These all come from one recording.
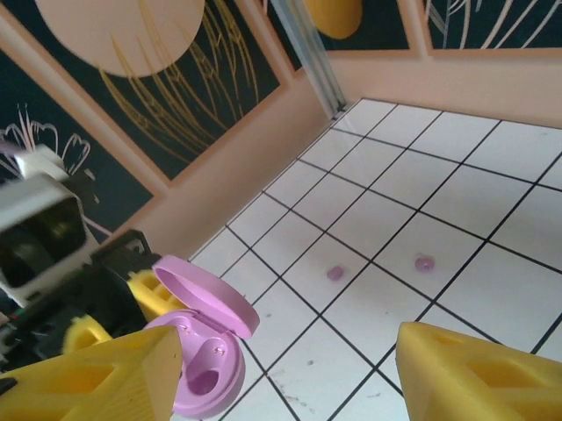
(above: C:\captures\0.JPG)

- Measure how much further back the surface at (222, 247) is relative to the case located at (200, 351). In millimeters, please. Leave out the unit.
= 490
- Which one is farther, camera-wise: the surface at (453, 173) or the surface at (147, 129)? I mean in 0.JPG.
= surface at (147, 129)
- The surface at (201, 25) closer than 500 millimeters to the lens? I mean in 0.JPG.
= No
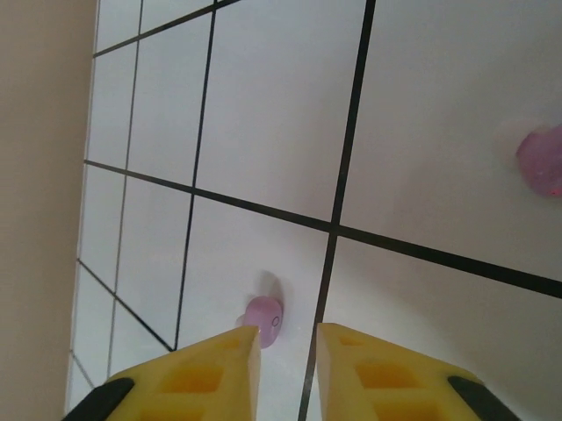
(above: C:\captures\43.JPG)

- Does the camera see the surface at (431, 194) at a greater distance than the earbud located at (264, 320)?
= No
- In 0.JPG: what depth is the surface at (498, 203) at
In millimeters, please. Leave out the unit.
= 433
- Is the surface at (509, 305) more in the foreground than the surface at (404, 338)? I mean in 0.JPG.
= No
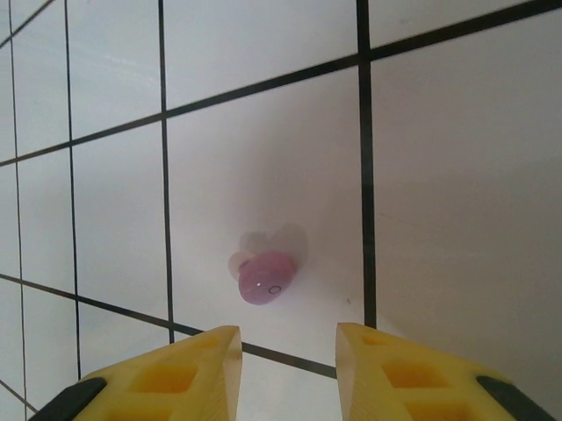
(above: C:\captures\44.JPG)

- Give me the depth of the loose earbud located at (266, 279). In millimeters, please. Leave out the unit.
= 118
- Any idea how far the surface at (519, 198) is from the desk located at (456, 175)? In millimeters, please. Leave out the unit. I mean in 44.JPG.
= 15
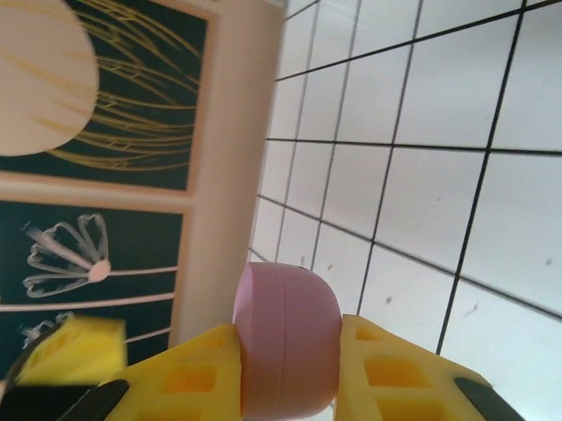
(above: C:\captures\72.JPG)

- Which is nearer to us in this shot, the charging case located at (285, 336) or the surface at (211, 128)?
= charging case located at (285, 336)
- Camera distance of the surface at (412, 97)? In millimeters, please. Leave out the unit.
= 328
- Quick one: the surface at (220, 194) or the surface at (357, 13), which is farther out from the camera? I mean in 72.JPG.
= surface at (220, 194)
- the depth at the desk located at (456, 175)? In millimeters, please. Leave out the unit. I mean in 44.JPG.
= 91
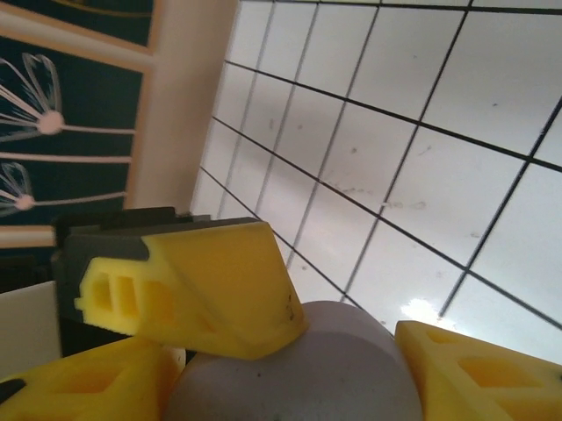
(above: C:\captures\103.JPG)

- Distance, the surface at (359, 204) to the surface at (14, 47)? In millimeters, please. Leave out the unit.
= 547
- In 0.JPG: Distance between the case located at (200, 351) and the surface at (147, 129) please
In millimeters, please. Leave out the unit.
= 557
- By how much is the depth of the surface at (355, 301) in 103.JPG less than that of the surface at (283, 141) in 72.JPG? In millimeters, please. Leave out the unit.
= 172
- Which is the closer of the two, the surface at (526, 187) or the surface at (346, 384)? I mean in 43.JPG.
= surface at (346, 384)
